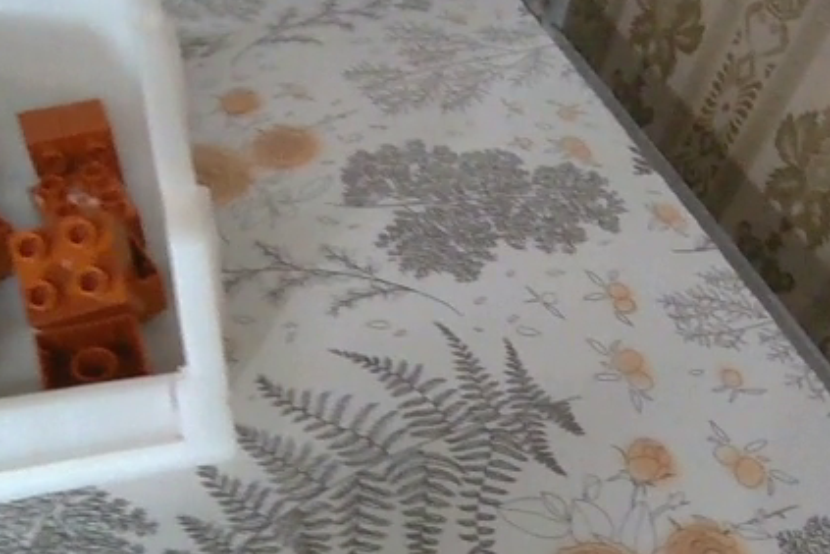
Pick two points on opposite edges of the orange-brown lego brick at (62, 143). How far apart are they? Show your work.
Actual size ≈ 3.0 cm
Edges: (28, 150), (111, 135)
Size in pixels = √((111 - 28)² + (150 - 135)²) = 84 px
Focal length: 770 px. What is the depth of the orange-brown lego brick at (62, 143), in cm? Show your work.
Depth = focal length × actual size / size in pixels = 770 × 3.0 / 84 = 27.5 cm
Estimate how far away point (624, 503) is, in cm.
26.8
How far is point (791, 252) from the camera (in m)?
0.39
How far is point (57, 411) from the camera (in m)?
0.21
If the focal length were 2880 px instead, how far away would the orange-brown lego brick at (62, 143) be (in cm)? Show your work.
Depth = focal length × actual size / size in pixels = 2880 × 3.0 / 84 = 102.9 cm
